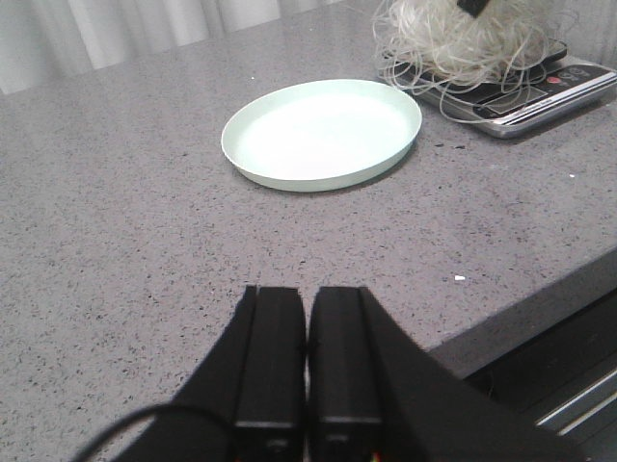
Query: What is the true 3D distance from the spot at (292, 341) to the spot at (480, 287), in inches? Leave out the unit.
Result: 8.8
Query: depth of the spot at (292, 341)
Measure in inches. Leave out the unit.
Result: 3.6
Query: What's the camera's distance to the spot at (32, 371), in inches? Leave out the unit.
Result: 11.2
Query: Does the spot at (480, 287) sit beyond the 15 inches mark from the camera?
Result: No
Query: In this picture, how far from the camera is the spot at (579, 117), in inches? Leave out the unit.
Result: 16.5
Query: how far apart the spot at (48, 285) and the spot at (32, 371)
Measure in inches. Leave out the unit.
Result: 3.0
Query: what is distance of the spot at (52, 75) to the camera
Measure in inches. Leave out the unit.
Result: 28.3
